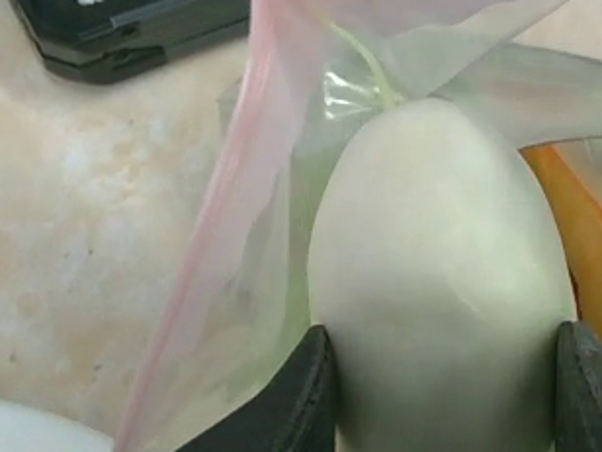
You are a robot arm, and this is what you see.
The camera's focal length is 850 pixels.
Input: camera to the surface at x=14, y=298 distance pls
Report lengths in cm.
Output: 36.7
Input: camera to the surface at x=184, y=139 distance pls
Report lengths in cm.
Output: 39.6
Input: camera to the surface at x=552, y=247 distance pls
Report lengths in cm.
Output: 13.6
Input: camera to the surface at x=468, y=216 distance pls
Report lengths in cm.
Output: 12.9
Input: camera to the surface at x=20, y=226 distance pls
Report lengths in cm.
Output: 37.7
